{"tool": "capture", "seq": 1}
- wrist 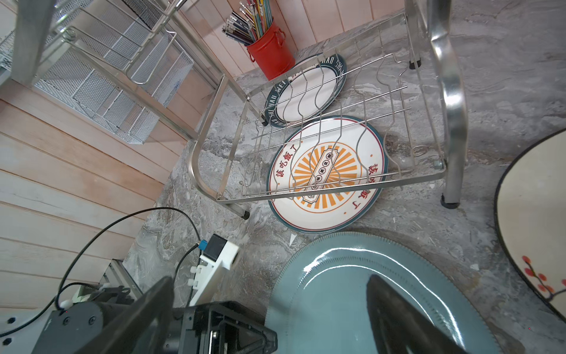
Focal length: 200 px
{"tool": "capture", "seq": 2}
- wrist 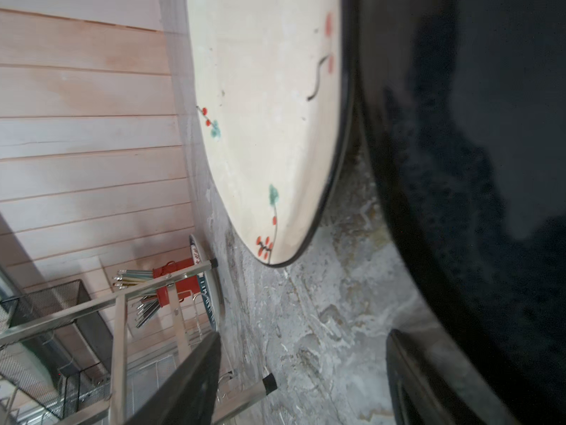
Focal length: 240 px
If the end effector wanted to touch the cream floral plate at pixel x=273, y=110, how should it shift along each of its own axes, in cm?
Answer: 1.3 centimeters left; 7.5 centimeters up; 7.0 centimeters forward.
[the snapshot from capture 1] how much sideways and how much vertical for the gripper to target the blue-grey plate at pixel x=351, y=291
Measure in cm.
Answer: 10.0 centimeters right; 13.5 centimeters down.
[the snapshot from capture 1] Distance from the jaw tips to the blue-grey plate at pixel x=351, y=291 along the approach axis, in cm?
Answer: 8.8 centimeters.
